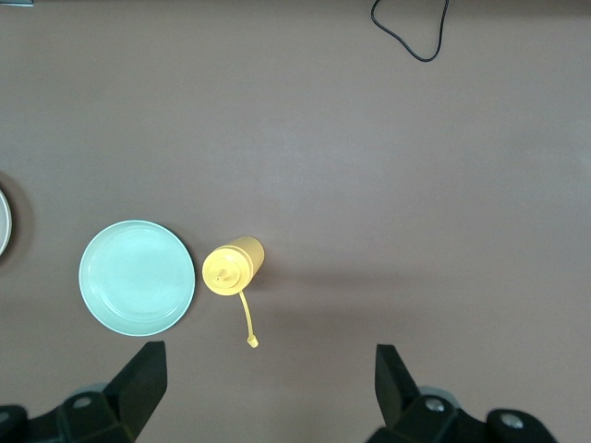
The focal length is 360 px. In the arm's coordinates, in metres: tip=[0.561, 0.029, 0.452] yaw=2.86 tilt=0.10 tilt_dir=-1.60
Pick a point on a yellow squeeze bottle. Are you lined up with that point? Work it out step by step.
Yellow squeeze bottle: pixel (231, 267)
Going straight down, the gripper lands at: (295, 252)
Offset right in the picture ≈ -0.077 m
Offset up in the picture ≈ 0.000 m
Picture right, in the arm's axes = (cos(yaw), sin(yaw)) = (cos(2.86), sin(2.86)) = (-0.961, 0.278)
Picture up, in the arm's axes = (-sin(yaw), cos(yaw)) = (-0.278, -0.961)
Move = offset right × picture right + offset up × picture up = -0.077 × (-0.961, 0.278) + 0.000 × (-0.278, -0.961) = (0.074, -0.021) m
Target = tip + move = (0.561, 0.029) + (0.074, -0.021) = (0.635, 0.008) m
Distance to move = √(0.074² + (-0.021)²) = 0.077 m
Lined up (within 0.02 m)? 0.077 ≥ 0.02, so no
